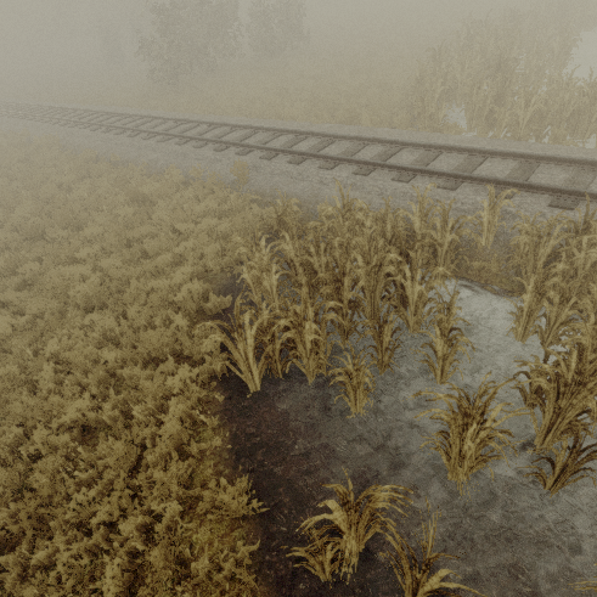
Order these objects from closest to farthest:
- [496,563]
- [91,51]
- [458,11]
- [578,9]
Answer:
[496,563] → [578,9] → [458,11] → [91,51]

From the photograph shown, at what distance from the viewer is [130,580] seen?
4.55 m

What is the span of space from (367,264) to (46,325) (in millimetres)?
6894

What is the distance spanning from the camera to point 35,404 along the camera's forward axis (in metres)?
6.77

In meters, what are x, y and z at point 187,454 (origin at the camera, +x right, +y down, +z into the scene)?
(-1.71, 2.41, 5.84)

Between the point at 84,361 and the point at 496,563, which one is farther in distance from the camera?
the point at 84,361

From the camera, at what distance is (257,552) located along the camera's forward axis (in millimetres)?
4645

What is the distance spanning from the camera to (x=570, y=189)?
324 inches

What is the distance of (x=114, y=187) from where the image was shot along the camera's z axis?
46.8 ft

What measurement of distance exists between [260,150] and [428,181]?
6.15 m

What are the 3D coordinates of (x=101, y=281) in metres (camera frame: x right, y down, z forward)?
(-4.95, -0.40, 9.76)

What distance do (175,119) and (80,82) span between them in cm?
2520

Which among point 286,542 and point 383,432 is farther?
point 383,432

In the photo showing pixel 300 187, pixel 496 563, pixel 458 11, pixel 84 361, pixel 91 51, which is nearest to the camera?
pixel 496 563

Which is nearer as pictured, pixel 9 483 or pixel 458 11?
pixel 9 483

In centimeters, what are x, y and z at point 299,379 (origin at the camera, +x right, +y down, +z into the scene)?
(2, 143, 667)

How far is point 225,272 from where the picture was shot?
9523 millimetres

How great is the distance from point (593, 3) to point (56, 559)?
109 ft

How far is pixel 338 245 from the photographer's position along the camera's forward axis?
7.32 metres

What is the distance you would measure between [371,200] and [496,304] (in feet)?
13.7

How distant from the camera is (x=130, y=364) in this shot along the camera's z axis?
23.5 ft
